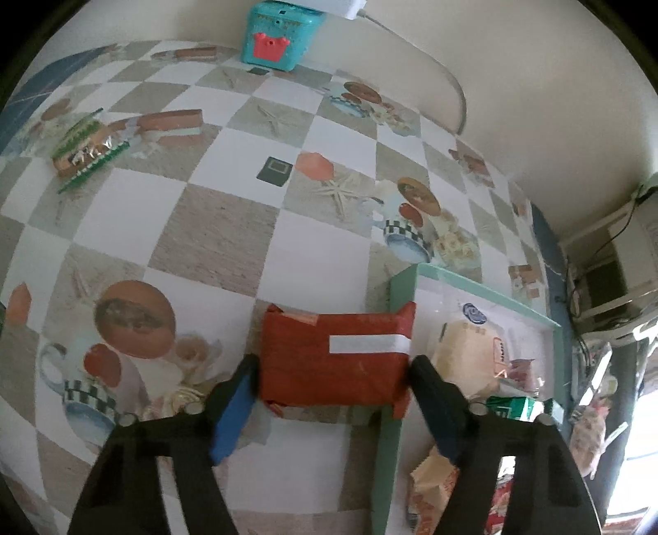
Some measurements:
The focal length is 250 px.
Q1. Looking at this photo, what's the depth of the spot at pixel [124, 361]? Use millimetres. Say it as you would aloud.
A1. ninety-two millimetres

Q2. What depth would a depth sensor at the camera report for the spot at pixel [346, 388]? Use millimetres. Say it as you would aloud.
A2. one hundred four millimetres

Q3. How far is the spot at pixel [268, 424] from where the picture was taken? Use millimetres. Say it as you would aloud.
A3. one hundred thirteen millimetres

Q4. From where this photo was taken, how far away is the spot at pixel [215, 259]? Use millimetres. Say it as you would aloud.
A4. one hundred twenty-seven millimetres

